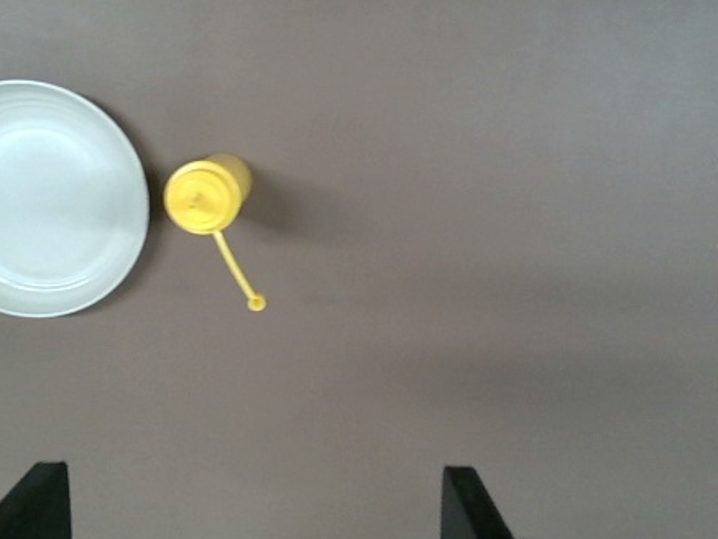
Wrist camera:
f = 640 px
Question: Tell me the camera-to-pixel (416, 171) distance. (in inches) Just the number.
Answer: 21.7

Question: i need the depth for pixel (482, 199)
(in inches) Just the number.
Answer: 22.2

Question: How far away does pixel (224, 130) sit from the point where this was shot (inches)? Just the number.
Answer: 20.8

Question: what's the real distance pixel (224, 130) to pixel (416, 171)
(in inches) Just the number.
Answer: 6.6

